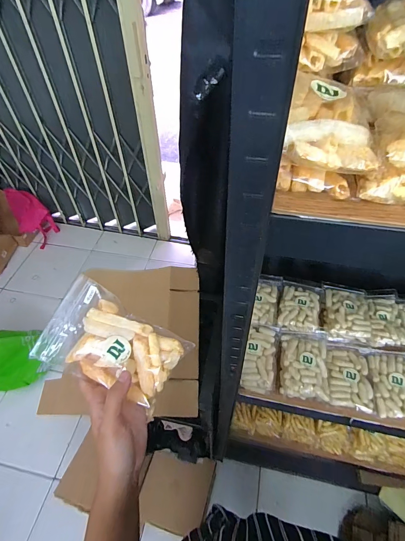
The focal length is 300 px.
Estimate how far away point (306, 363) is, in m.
0.557
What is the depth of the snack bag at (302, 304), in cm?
65.9
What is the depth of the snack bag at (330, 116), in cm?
22.6
